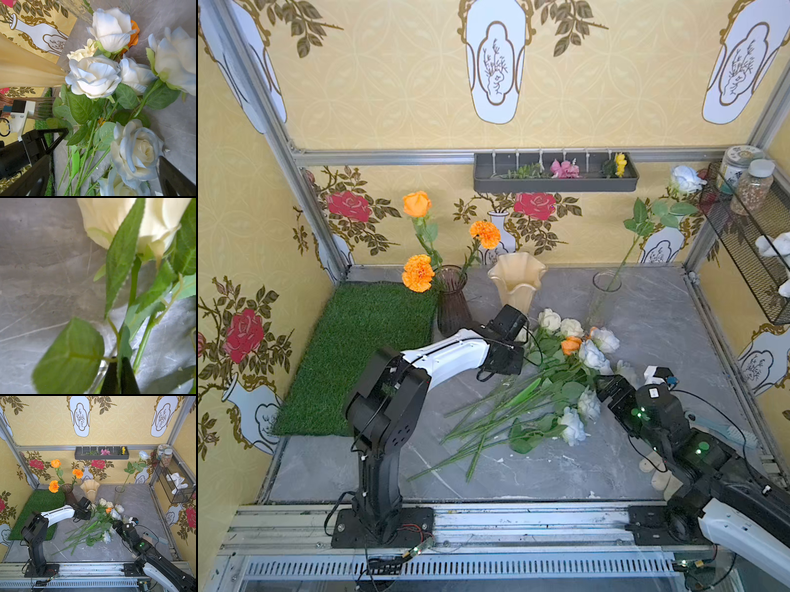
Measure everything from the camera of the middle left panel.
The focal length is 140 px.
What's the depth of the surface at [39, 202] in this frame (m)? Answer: 0.121 metres
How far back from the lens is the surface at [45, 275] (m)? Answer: 0.130 metres
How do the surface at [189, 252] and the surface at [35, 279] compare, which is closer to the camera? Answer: the surface at [189, 252]
